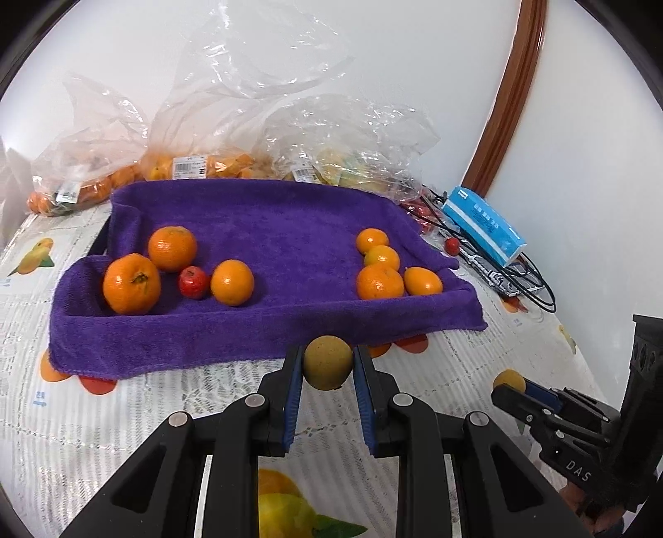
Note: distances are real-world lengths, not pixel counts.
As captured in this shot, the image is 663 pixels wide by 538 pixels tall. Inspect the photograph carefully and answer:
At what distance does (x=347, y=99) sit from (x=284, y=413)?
11.46 inches

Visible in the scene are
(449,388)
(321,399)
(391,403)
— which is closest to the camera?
(391,403)

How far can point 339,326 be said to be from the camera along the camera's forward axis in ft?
0.541

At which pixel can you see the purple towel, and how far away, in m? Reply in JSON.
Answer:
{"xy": [269, 232], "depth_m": 0.261}

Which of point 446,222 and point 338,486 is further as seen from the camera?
point 446,222

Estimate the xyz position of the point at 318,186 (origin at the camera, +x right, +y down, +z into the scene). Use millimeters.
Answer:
(-11, -127, 306)

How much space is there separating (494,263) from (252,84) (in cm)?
39.9

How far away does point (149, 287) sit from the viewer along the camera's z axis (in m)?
0.135

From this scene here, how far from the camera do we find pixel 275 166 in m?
0.308

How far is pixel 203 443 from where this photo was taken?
0.205ft

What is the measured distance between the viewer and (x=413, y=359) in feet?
0.629

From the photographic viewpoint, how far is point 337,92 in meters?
0.364

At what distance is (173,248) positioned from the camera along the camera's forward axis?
0.553 feet

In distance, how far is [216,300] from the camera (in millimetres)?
177

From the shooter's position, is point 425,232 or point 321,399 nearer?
point 321,399

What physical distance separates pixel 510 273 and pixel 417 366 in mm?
309

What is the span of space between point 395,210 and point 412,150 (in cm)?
8.9

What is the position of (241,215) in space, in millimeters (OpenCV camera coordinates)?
(-96, -82, 271)
